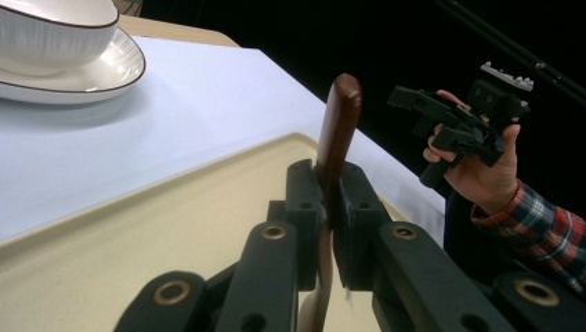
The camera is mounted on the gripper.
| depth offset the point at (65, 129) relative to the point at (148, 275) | 5.1 cm |
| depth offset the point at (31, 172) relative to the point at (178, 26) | -37.4 cm |
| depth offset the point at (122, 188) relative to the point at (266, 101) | -25.4 cm |
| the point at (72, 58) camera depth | 22.3 cm |
